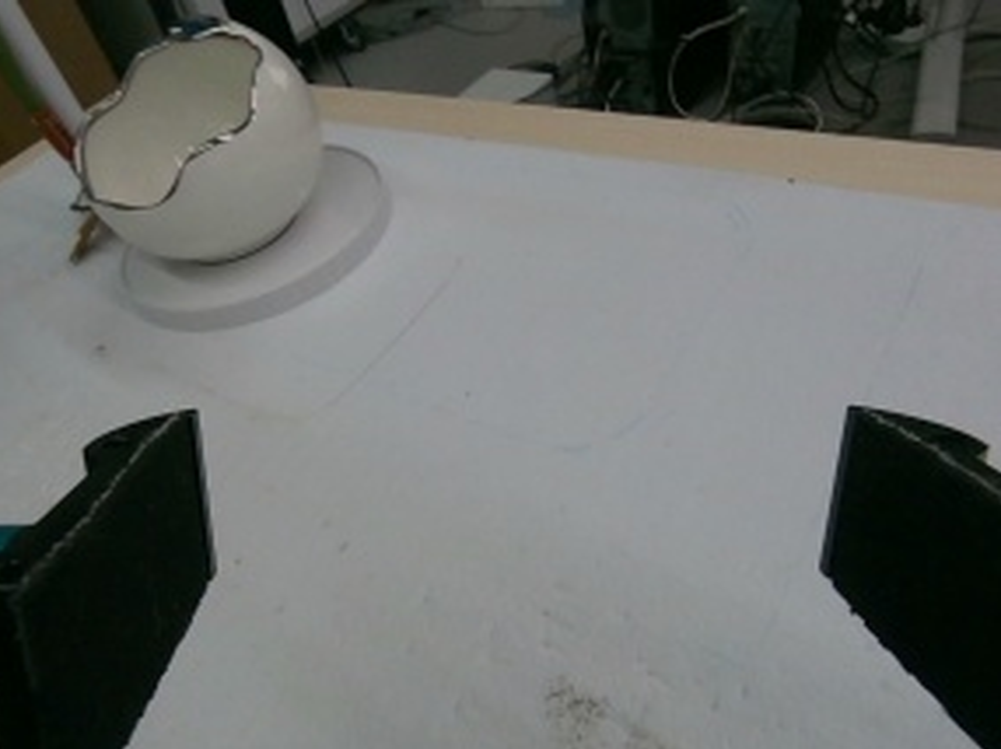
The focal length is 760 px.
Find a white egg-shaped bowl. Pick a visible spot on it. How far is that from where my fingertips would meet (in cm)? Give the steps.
Where the fingertips would meet: pixel (496, 463), depth ≈ 11.2 cm
White egg-shaped bowl: pixel (232, 176), depth ≈ 37.4 cm
Ahead = object depth − fingertip depth = 37.4 − 11.2 = 26.2 cm
Right of the fingertips ≈ -10.9 cm
Down from the fingertips ≈ -12.6 cm
Distance = √(ahead² + right² + down²) = √(26.2² + (-10.9)² + (-12.6)²) = 31.0 cm
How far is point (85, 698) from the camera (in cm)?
6.9
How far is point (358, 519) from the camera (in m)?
0.300
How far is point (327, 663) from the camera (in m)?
0.261
